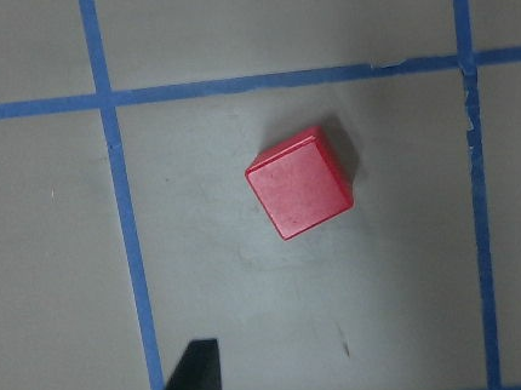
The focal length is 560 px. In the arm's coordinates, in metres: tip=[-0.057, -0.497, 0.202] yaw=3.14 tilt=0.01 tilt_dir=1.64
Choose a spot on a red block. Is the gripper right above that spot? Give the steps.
Red block: pixel (301, 187)
Where the gripper would land: (364, 190)
Gap right in the image ≈ -0.038 m
Gap up in the image ≈ 0.014 m
Image right, in the arm's axes = (cos(yaw), sin(yaw)) = (cos(3.14), sin(3.14)) = (-1.000, 0.002)
Image up, in the arm's axes = (-sin(yaw), cos(yaw)) = (-0.002, -1.000)
Move = gap right × image right + gap up × image up = -0.038 × (-1.000, 0.002) + 0.014 × (-0.002, -1.000) = (0.038, -0.014) m
Target = tip + move = (-0.057, -0.497) + (0.038, -0.014) = (-0.019, -0.511) m
Distance to move = √(0.038² + (-0.014)²) = 0.040 m
Lined up (within 0.02 m)? 0.040 ≥ 0.02, so no
